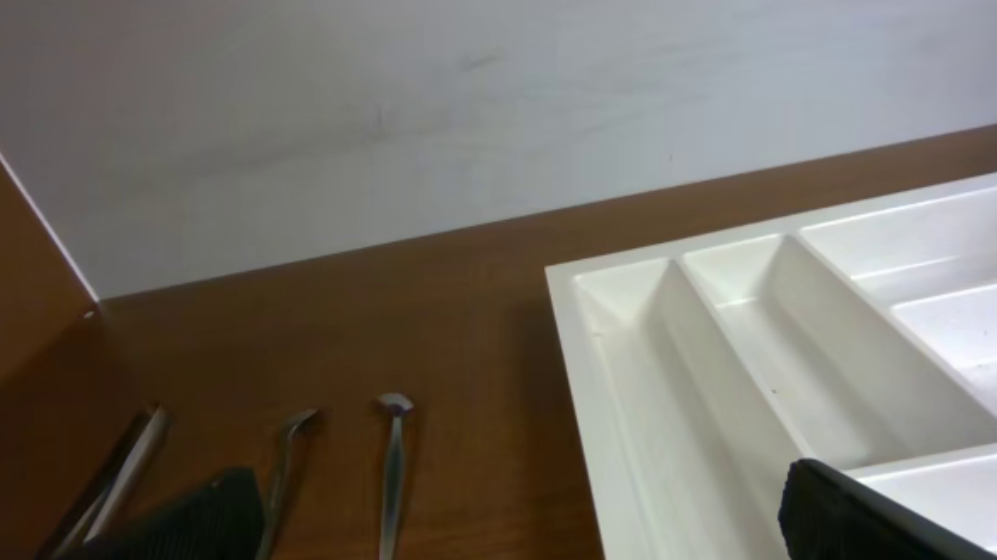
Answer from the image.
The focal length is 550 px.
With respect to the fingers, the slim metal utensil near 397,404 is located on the left.
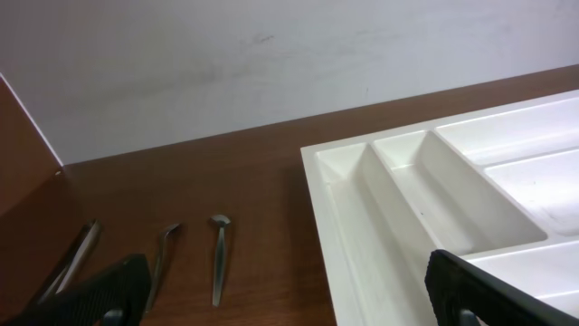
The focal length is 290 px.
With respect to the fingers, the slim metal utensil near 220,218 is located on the left.
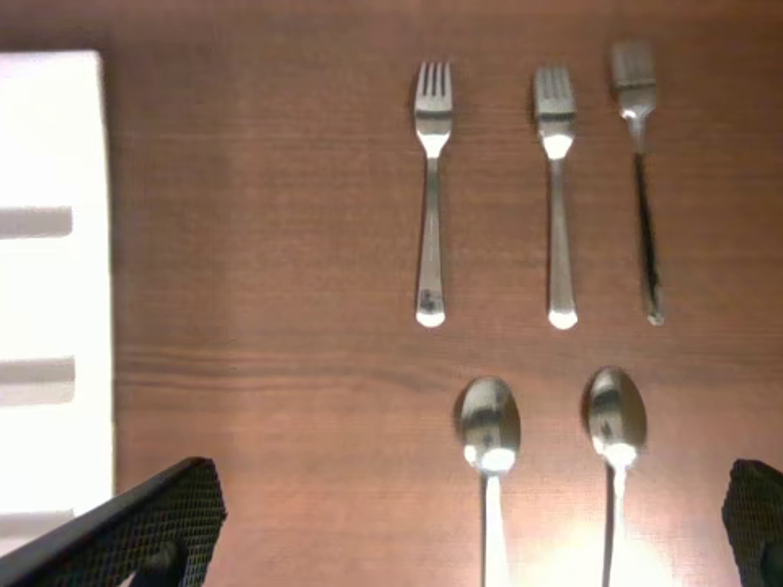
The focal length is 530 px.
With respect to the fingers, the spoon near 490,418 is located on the right.
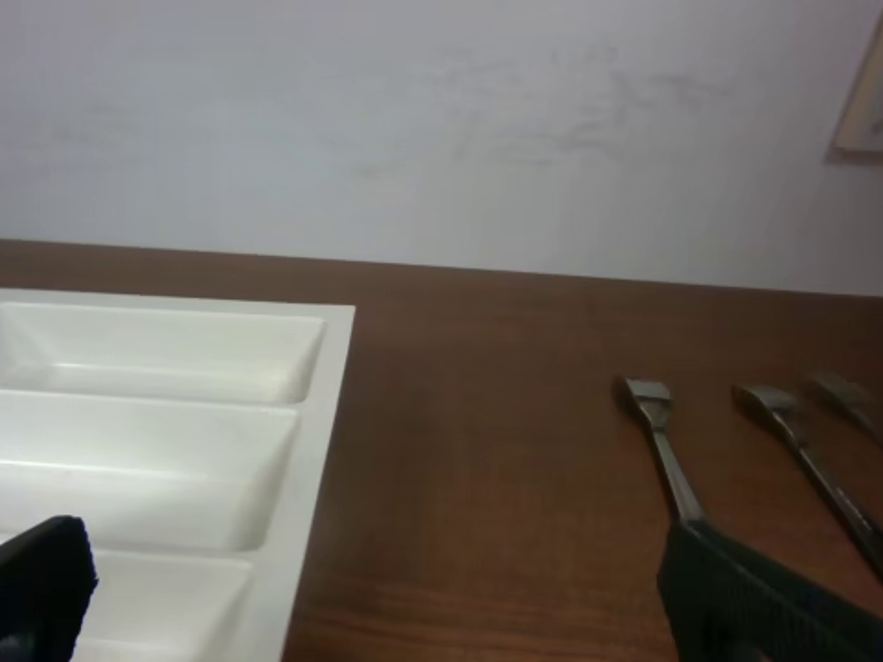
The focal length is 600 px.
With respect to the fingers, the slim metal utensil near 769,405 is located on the right.
